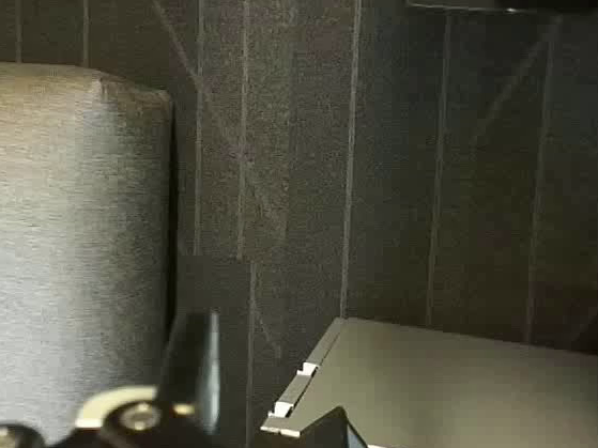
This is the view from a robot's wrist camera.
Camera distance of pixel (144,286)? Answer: 130 cm
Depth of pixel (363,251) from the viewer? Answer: 149 cm
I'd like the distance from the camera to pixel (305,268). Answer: 152 cm
